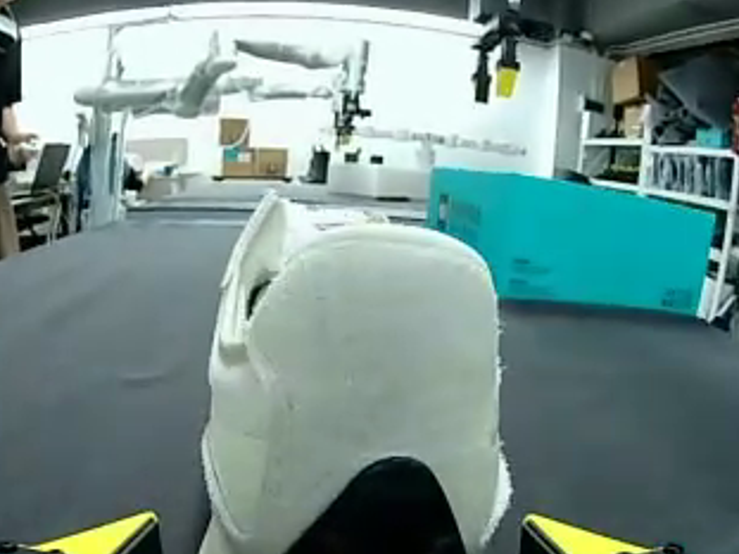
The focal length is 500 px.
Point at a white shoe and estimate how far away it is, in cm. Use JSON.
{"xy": [357, 364], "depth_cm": 8.7}
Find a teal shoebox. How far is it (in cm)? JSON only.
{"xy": [573, 243], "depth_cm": 49.2}
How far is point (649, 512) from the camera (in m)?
0.19
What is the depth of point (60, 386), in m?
0.27
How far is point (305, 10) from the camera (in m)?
4.14
